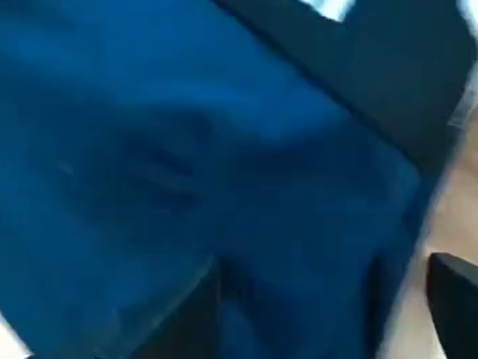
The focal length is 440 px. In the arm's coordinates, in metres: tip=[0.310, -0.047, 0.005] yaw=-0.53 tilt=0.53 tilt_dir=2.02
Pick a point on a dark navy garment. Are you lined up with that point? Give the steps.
Dark navy garment: pixel (111, 144)
Going straight down, the gripper lands at: (338, 266)
Offset right in the image ≈ -0.074 m
Offset up in the image ≈ 0.033 m
Image right, in the arm's axes = (cos(yaw), sin(yaw)) = (cos(-0.53), sin(-0.53)) = (0.863, -0.506)
Image up, in the arm's axes = (-sin(yaw), cos(yaw)) = (0.506, 0.863)
Move = offset right * image right + offset up * image up = -0.074 * (0.863, -0.506) + 0.033 * (0.506, 0.863) = (-0.047, 0.066) m
New position = tip + move = (0.310, -0.047) + (-0.047, 0.066) = (0.263, 0.019) m
Length of the move = sqrt((-0.047)^2 + 0.066^2) = 0.081 m
Lined up (within 0.02 m)? 0.081 >= 0.02, so no
